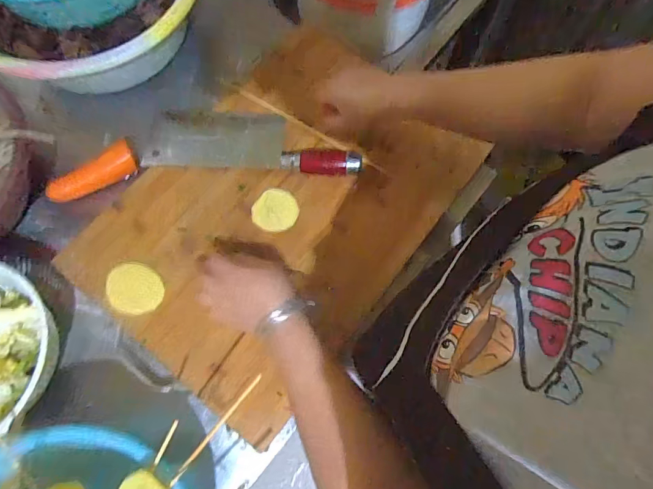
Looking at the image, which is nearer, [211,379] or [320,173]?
[211,379]

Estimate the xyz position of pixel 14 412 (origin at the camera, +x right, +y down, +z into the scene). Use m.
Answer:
(-0.322, 0.174, 0.419)

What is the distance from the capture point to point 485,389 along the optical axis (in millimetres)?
195

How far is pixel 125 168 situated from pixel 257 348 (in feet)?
1.042

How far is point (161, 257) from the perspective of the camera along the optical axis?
522 millimetres

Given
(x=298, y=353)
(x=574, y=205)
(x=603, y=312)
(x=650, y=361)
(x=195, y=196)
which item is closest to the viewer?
(x=650, y=361)

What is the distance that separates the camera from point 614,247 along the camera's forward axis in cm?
18.3

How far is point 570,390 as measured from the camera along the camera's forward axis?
0.170 metres

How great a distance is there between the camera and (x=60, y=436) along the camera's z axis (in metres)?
0.398

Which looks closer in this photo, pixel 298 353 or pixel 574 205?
pixel 574 205

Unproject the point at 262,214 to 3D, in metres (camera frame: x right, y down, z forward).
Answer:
(-0.086, -0.041, 0.544)

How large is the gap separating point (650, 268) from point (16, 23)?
74.4cm

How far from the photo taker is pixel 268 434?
470 millimetres

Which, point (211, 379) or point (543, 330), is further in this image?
point (211, 379)

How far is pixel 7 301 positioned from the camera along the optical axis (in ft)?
1.657

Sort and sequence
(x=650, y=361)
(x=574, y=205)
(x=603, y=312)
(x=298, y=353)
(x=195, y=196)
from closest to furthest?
(x=650, y=361) < (x=603, y=312) < (x=574, y=205) < (x=298, y=353) < (x=195, y=196)

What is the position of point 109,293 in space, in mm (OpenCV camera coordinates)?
(-274, 61, 511)

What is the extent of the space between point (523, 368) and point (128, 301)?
0.464 meters

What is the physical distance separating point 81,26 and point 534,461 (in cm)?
73.2

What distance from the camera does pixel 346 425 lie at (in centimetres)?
35.8

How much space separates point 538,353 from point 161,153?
0.540 m

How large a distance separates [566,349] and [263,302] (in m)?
0.295

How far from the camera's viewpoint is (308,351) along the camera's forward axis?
1.322 feet
